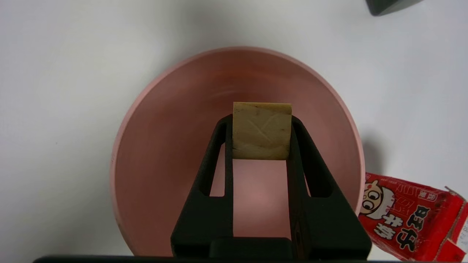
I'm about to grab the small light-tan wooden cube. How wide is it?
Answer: 27 mm
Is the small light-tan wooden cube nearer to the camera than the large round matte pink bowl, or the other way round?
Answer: the small light-tan wooden cube
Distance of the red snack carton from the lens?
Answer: 149 mm
